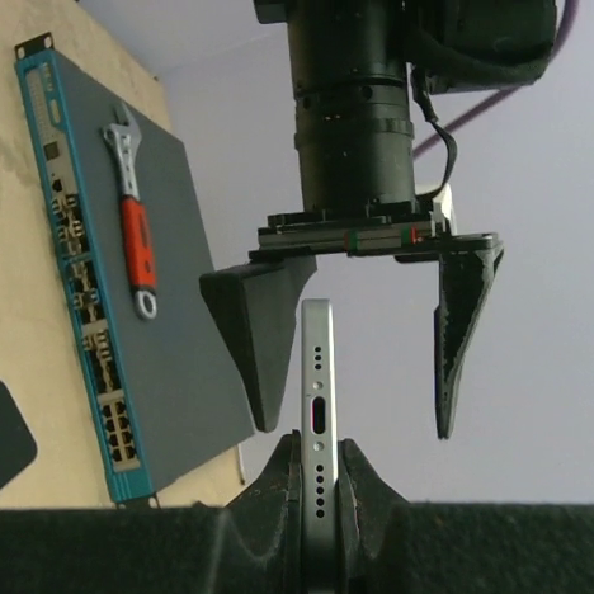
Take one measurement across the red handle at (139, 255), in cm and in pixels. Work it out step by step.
Real size ≈ 10.2 cm
Edge pixels: (131, 196), (144, 288)
Size in the image = sqrt((144 - 131)^2 + (288 - 196)^2) = 93 px
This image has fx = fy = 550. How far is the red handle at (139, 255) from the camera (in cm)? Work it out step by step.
Distance from the camera = focal length * real size / size in the image = 550 * 10.2 / 93 = 60.3 cm
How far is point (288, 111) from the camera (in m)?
0.872
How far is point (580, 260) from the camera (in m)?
0.764
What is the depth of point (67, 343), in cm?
50.9
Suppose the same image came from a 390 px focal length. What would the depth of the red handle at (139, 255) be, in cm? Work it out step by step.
Distance from the camera = focal length * real size / size in the image = 390 * 10.2 / 93 = 42.8 cm
